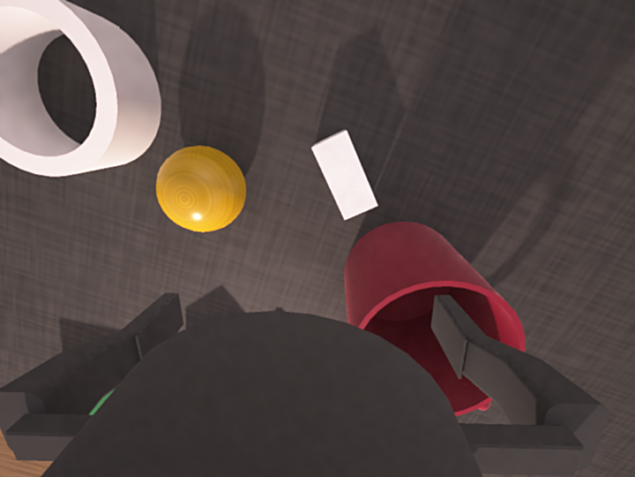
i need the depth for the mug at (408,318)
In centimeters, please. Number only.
26.6
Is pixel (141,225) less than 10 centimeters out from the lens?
no
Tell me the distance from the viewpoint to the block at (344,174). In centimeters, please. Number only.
19.7
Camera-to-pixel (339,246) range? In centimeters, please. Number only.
25.1
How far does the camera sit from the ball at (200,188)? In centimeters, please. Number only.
18.3
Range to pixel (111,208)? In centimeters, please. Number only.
24.8
